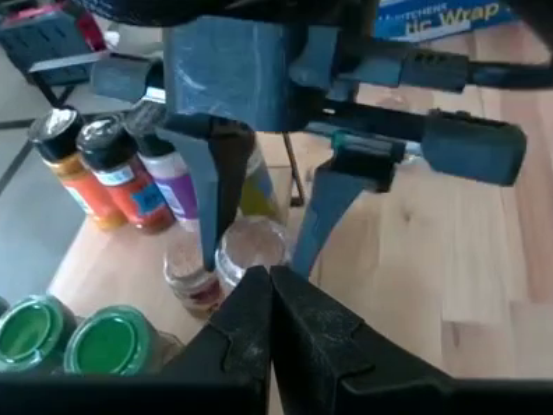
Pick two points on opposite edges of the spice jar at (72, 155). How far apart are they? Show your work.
True size ≈ 11.2 cm
Edge pixels: (47, 114), (116, 226)
Apparent size = √((116 - 47)² + (226 - 114)²) = 132 px
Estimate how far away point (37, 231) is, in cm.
179.5
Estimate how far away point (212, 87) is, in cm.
13.4
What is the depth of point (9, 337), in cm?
22.8
